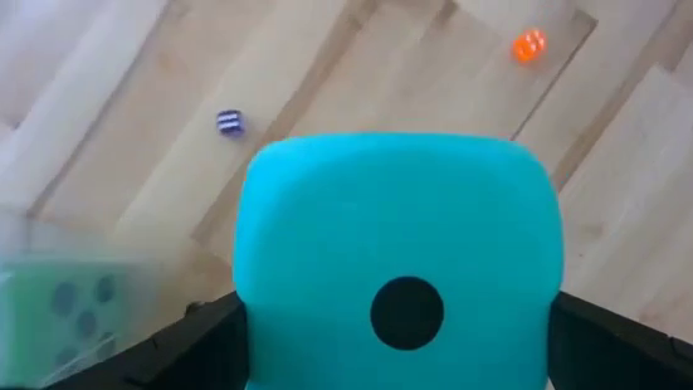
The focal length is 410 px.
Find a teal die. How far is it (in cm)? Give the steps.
Pixel: (400, 253)
Edge pixels: (238, 292), (557, 292)
Size in the image = 557 − 238 = 319 px
Actual size ≈ 7.4 cm
Distance from the camera = focal length × actual size / size in the image = 410 × 7.4 / 319 = 9.5 cm
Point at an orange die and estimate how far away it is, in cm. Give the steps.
Pixel: (531, 42)
Edge pixels: (515, 55), (544, 35)
Size in the image = √((544 − 515)² + (55 − 35)²) = 35 px
Actual size ≈ 2.1 cm
Distance from the camera = focal length × actual size / size in the image = 410 × 2.1 / 35 = 24.6 cm
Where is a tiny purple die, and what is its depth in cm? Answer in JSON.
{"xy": [229, 117], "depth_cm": 24.6}
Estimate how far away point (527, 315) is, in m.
0.094
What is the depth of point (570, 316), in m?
0.088
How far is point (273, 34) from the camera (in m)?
0.260
